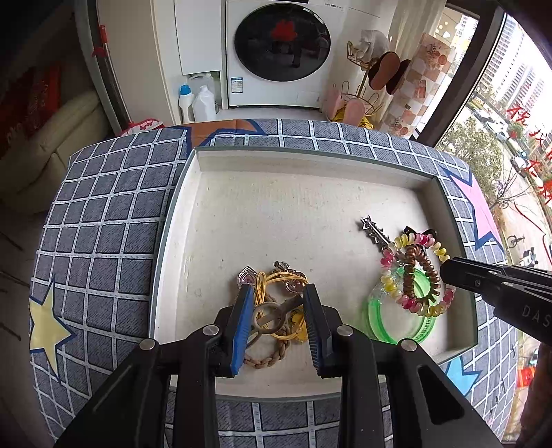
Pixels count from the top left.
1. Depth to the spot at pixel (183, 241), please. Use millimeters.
about 177 mm
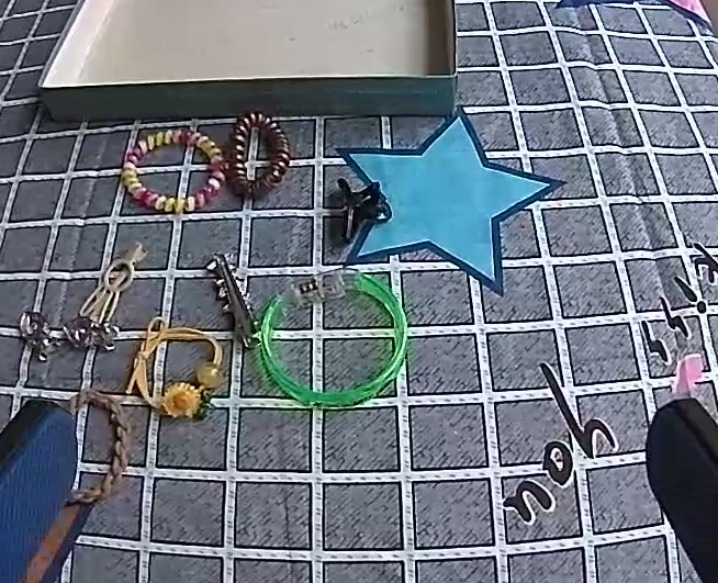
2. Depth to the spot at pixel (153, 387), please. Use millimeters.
about 349 mm
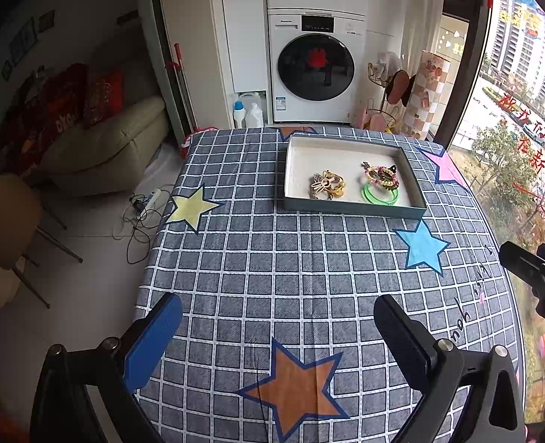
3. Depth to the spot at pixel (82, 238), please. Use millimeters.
about 1100 mm
